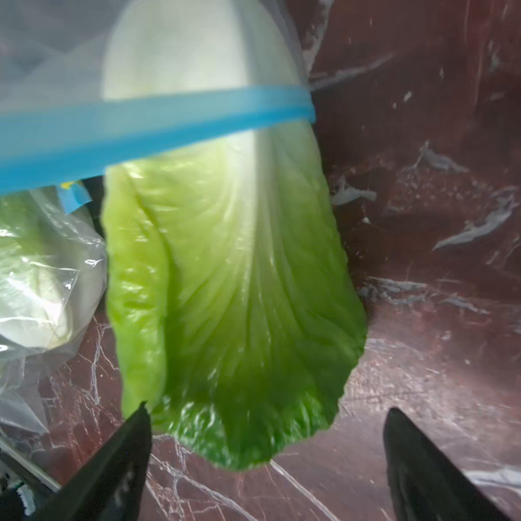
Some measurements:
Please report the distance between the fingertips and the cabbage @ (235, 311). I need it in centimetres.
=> Approx. 3.6 cm.
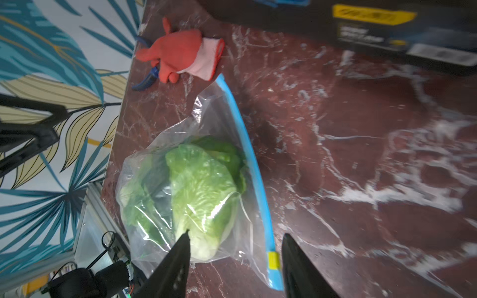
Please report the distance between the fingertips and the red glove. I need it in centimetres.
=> Approx. 31.0 cm.
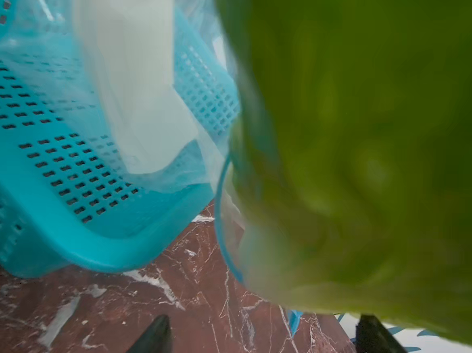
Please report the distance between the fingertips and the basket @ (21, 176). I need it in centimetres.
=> Approx. 10.5 cm.
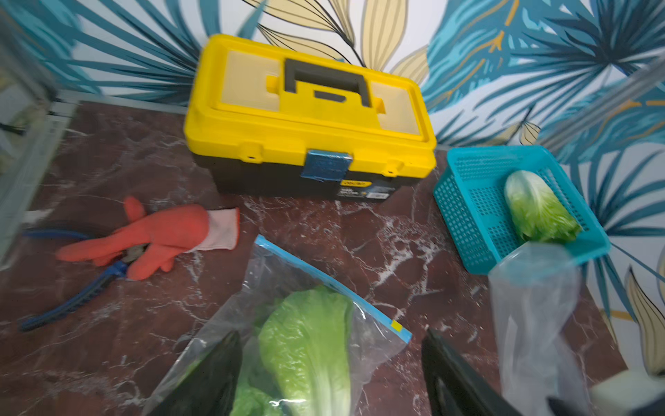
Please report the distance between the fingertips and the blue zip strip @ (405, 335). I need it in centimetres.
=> Approx. 27.6 cm.
